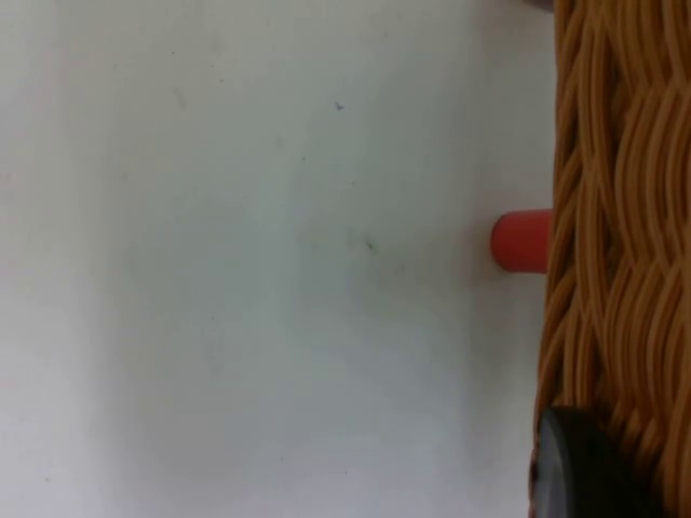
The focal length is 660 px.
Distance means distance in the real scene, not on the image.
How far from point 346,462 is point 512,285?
113 millimetres

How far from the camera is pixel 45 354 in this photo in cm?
22.8

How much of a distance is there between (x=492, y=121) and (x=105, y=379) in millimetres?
199

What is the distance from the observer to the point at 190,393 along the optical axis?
249mm

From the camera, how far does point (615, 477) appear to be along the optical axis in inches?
4.51

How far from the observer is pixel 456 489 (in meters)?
0.300

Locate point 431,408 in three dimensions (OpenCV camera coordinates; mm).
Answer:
(36, 61, 294)

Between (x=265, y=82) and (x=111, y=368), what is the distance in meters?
0.122

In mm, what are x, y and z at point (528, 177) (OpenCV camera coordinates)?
(85, -44, 316)

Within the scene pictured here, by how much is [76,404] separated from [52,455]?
19 mm

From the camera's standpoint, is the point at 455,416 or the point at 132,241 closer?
the point at 132,241

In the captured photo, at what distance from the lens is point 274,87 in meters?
0.262

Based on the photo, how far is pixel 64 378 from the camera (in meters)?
0.231

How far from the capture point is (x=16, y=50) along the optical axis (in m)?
0.224

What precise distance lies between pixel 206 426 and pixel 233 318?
1.65 inches

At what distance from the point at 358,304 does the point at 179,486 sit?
9.9 centimetres

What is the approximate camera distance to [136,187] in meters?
0.240

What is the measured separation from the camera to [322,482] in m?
0.273

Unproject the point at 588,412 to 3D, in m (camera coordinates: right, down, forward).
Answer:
(0.045, 0.027, 0.125)

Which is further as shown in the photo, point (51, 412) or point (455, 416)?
point (455, 416)
